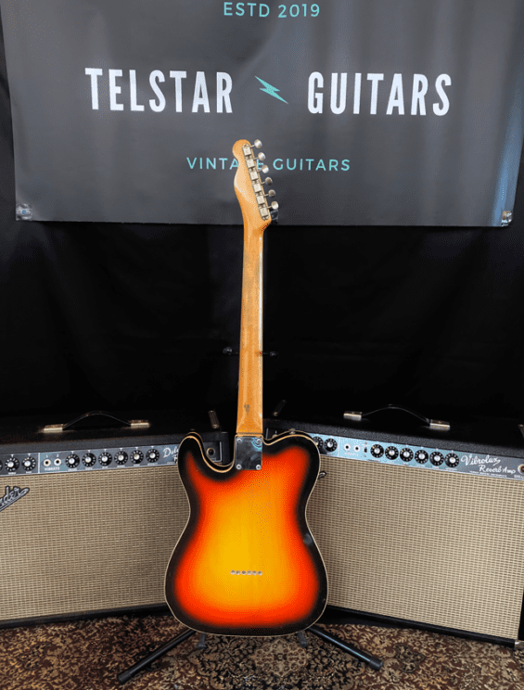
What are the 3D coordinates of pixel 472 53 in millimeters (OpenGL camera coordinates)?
(621, 860, -1612)

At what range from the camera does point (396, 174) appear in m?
1.69

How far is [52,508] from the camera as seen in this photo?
1.48 meters

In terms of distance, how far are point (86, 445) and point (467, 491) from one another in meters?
1.04

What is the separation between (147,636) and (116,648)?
0.09 metres

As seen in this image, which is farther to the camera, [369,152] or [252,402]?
[369,152]

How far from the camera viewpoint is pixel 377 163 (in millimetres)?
1688

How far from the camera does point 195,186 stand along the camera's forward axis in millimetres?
1694

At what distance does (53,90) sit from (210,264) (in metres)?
0.70

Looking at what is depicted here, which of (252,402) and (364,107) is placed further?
(364,107)

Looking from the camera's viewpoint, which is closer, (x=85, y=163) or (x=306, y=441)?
(x=306, y=441)

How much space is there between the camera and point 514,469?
4.65ft

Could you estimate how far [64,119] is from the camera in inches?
64.1

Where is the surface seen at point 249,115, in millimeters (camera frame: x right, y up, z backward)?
(-37, 699, -1657)

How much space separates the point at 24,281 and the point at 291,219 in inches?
35.1

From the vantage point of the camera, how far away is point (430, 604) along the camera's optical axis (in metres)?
1.52

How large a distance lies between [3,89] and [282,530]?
152cm

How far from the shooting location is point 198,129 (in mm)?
1659

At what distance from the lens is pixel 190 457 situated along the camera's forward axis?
1.35 meters

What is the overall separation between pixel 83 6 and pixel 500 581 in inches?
78.9

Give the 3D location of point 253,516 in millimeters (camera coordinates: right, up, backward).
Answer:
(-21, -422, -1330)
